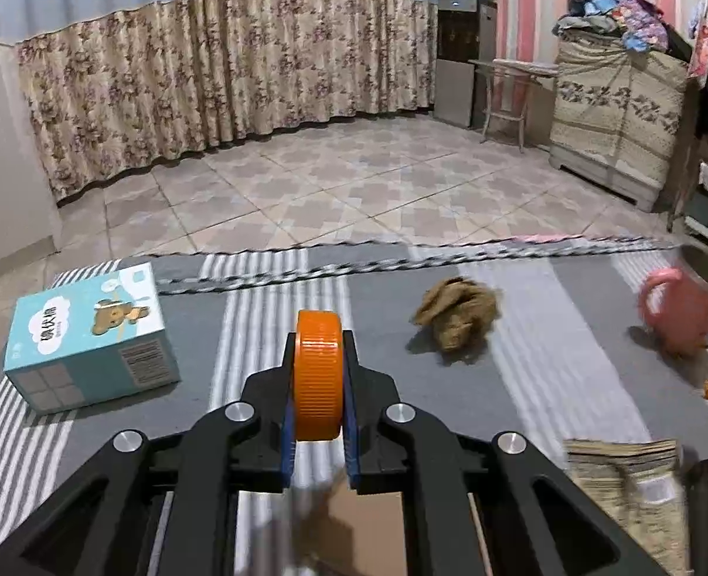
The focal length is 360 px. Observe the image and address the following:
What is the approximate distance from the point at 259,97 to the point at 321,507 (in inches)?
87.19

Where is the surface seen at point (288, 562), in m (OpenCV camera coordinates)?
(-0.024, 0.121, 0.123)

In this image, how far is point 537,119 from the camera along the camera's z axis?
82.41 inches

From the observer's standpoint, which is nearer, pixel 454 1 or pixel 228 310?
pixel 228 310

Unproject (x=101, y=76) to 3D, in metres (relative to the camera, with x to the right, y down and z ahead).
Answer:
(-1.271, -1.059, 1.273)

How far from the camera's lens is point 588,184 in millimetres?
1704

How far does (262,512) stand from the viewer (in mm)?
142

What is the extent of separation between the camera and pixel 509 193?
1544 millimetres

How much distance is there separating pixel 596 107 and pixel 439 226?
4.133ft

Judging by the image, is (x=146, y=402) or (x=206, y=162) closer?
(x=146, y=402)

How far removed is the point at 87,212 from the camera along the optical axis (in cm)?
137.0

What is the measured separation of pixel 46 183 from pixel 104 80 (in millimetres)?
633

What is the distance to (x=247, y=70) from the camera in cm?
178.9

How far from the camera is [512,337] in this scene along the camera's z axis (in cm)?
23.0

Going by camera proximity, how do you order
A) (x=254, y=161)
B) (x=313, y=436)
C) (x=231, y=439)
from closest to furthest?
(x=231, y=439) → (x=313, y=436) → (x=254, y=161)

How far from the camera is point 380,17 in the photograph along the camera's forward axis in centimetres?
201.7

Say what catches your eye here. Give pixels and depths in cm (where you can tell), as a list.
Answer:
- pink mug (688, 313)
- striped table (524, 328): 23.7 cm
- orange ribbed bottle cap (317, 375): 8.9 cm

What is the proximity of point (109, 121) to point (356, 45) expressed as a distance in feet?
5.490
